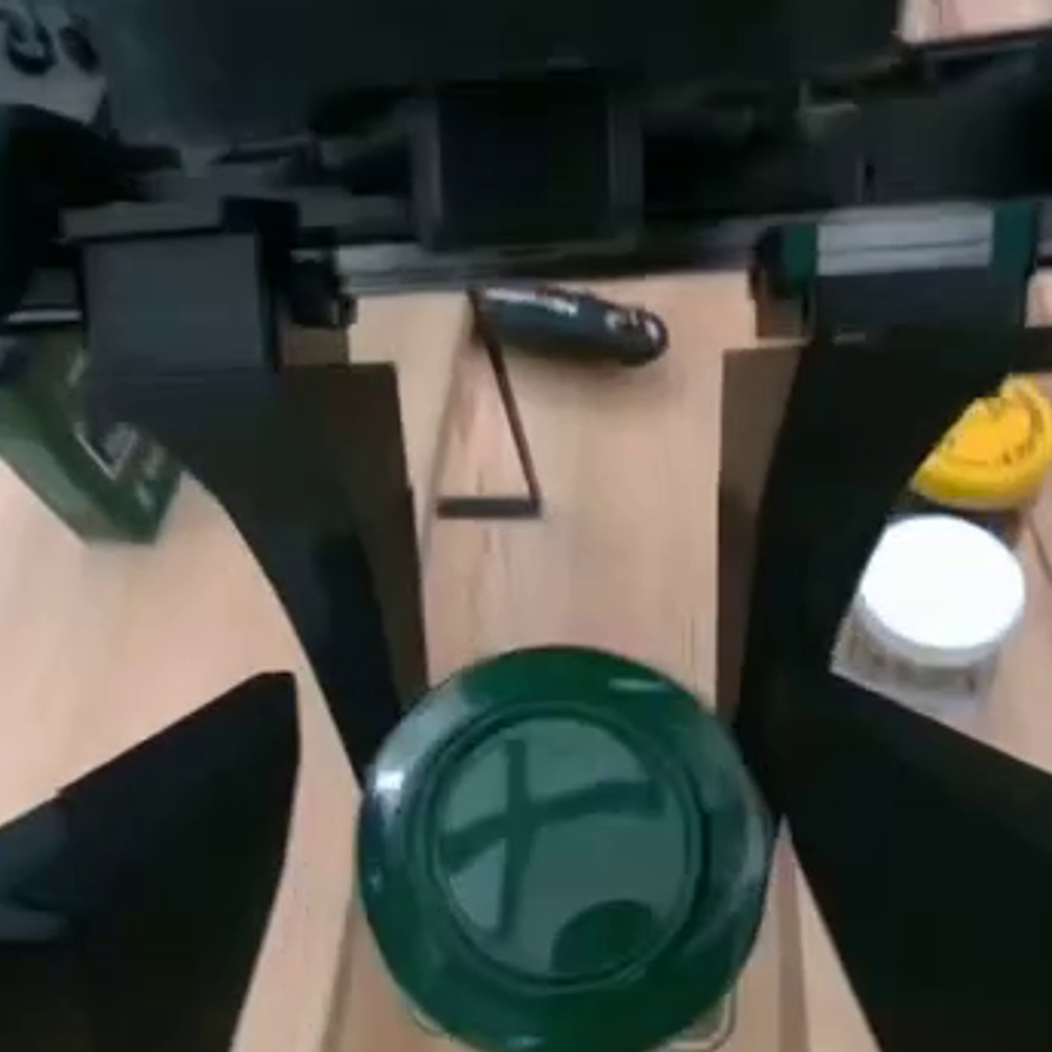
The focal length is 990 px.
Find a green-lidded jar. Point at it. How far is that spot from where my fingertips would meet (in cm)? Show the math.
Where the fingertips would meet: pixel (549, 716), depth ≈ 11.0 cm
Green-lidded jar: pixel (561, 839), depth ≈ 10.4 cm
Ahead = object depth - fingertip depth = 10.4 - 11.0 = -0.6 cm
Right of the fingertips ≈ 0.1 cm
Down from the fingertips ≈ 1.2 cm
Total distance = sqrt(ahead^2 + right^2 + down^2) = sqrt((-0.6)^2 + 0.1^2 + 1.2^2) = 1.3 cm
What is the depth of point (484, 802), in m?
0.107
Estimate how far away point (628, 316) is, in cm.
48.3
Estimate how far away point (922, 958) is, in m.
0.078
